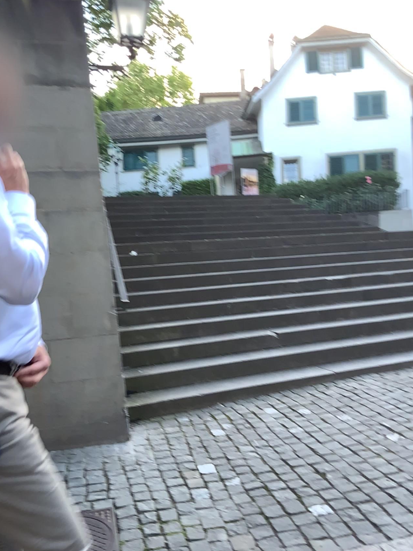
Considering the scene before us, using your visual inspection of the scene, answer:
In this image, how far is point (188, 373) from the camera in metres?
4.65

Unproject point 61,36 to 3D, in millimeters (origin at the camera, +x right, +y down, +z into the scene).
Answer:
(-982, -1622, 3530)

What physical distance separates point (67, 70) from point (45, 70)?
0.15 metres

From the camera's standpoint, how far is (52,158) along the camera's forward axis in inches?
139

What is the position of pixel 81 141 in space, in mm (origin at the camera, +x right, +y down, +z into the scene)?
(-862, -922, 3574)

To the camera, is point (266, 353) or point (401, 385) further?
point (266, 353)

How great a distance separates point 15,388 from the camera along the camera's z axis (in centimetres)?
132

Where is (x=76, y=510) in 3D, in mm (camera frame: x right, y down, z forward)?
(-670, 1211, 2652)

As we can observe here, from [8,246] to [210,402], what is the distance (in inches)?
137

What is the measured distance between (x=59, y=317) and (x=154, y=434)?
3.53 ft

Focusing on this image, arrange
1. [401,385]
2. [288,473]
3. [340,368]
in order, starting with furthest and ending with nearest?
[340,368]
[401,385]
[288,473]

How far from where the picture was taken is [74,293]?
3562 millimetres

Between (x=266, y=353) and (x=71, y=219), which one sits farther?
(x=266, y=353)

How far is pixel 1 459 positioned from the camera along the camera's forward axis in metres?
1.13

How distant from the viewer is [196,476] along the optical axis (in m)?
3.01

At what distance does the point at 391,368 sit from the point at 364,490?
7.41 ft

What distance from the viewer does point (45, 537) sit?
1180mm

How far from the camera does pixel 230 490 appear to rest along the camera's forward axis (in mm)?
2825

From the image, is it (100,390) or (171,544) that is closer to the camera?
(171,544)

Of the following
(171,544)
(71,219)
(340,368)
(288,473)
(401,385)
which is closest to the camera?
(171,544)

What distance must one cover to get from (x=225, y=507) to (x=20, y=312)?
189 cm

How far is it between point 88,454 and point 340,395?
2.08 metres

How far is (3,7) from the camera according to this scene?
3.49 metres
